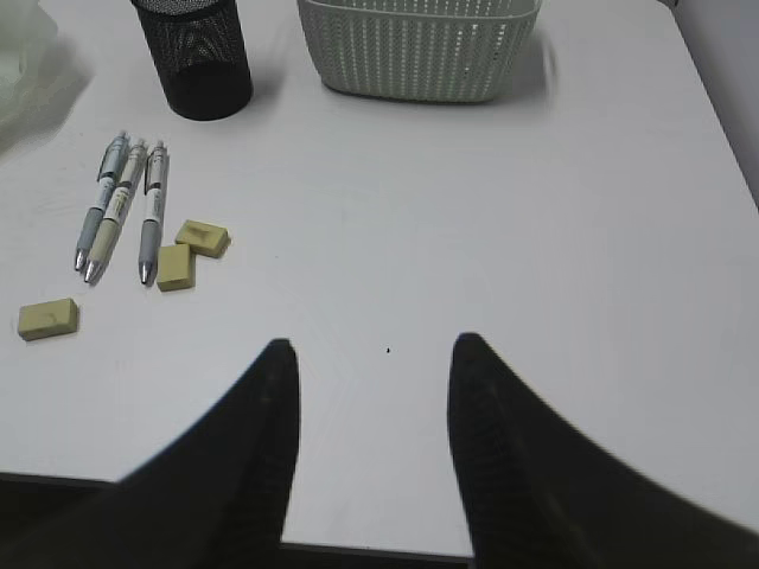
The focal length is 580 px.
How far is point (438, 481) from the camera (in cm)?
31.0
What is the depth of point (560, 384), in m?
0.34
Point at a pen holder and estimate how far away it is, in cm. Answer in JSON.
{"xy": [196, 53], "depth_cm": 44.9}
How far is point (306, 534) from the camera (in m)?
0.29
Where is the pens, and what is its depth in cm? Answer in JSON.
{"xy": [119, 212], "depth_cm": 42.2}
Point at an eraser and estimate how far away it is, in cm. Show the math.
Position in the image: (176, 267)
Opposite edges: (176, 244), (176, 289)
Span in the image = 289 - 244 = 45 px
Real span ≈ 3.2 cm
Depth = focal length × real span / span in the image = 580 × 3.2 / 45 = 41.2 cm
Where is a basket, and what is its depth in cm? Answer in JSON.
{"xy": [416, 49], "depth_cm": 45.2}
